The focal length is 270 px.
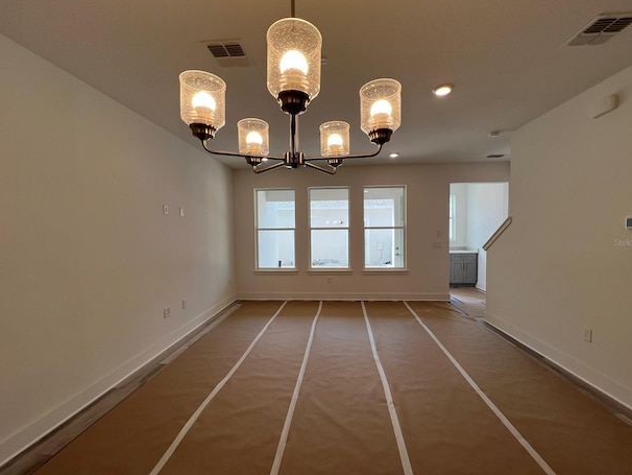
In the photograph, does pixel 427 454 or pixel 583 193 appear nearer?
pixel 427 454

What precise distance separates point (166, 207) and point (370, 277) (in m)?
3.65

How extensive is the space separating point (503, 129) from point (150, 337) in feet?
15.5

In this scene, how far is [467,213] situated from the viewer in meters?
7.15

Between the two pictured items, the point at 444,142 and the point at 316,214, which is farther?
the point at 316,214

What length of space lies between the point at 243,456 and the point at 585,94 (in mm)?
3883

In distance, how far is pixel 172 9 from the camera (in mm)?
1494

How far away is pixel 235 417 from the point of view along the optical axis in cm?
196

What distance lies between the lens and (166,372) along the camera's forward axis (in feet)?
8.59

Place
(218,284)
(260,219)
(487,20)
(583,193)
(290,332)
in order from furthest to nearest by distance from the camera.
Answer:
(260,219)
(218,284)
(290,332)
(583,193)
(487,20)

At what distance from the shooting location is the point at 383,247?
537 centimetres

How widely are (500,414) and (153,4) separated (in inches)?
132

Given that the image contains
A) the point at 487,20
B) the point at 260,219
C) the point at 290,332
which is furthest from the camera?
the point at 260,219

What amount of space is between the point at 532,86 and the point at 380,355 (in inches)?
112

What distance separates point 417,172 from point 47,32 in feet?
16.2

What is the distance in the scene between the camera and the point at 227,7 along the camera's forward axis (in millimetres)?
1487

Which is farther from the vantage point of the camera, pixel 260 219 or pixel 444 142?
pixel 260 219

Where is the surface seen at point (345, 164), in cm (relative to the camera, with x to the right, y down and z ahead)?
(56, -135, 508)

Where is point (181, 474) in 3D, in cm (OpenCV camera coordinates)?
(-75, 133, 151)

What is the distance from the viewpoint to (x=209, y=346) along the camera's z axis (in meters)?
3.18

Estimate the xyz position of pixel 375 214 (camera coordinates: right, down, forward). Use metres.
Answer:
(1.19, -0.44, 5.36)

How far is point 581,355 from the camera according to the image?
241 cm

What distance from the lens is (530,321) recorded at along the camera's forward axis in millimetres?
3067
